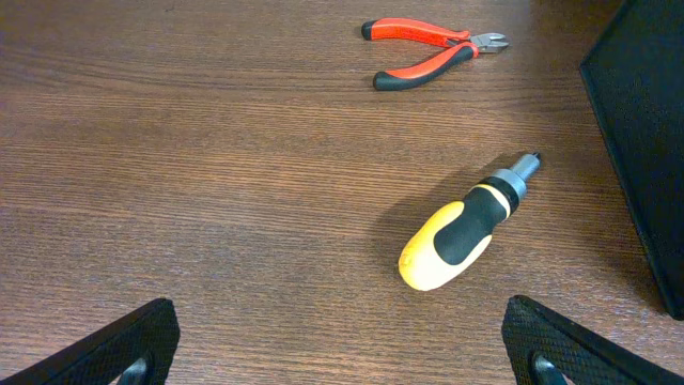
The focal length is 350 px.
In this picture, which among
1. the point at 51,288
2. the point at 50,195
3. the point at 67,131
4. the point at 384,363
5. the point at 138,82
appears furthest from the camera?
the point at 138,82

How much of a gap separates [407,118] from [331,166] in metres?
0.064

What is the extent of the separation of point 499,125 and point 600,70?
0.286 ft

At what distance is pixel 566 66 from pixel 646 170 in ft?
0.333

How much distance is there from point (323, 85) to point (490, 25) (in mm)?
150

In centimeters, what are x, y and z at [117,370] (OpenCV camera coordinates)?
(-4.7, 3.7, 7.1)

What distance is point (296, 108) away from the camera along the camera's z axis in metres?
0.247

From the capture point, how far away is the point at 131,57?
27.8 centimetres

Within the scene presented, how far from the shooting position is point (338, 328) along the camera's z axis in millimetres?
176

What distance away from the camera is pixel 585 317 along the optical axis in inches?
6.89

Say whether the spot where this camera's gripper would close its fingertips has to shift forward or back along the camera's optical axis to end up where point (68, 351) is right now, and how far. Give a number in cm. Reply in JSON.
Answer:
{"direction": "back", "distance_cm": 3.1}

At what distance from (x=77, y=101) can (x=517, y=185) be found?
1.015ft

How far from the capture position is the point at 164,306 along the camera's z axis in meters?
0.089

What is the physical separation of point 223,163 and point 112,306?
0.102 meters

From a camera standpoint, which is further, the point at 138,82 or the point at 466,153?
the point at 138,82

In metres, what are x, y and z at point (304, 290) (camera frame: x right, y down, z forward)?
(-0.021, 0.052, 0.186)

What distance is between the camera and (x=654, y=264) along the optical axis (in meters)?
0.186

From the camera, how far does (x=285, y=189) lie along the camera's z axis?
0.215 metres

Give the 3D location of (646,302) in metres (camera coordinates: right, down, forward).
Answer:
(0.157, 0.056, 0.178)

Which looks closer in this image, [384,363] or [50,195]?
[384,363]

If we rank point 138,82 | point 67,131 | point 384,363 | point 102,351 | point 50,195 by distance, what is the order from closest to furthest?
point 102,351 < point 384,363 < point 50,195 < point 67,131 < point 138,82

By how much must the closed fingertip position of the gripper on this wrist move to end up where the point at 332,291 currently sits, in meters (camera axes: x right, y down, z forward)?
(-0.005, 0.019, 0.090)

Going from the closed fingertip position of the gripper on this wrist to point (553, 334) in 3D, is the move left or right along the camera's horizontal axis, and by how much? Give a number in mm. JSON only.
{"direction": "right", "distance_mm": 46}

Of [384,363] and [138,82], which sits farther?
[138,82]

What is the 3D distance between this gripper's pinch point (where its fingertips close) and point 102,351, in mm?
54

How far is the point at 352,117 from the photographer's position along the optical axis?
9.50 inches

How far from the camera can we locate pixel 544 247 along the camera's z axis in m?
0.193
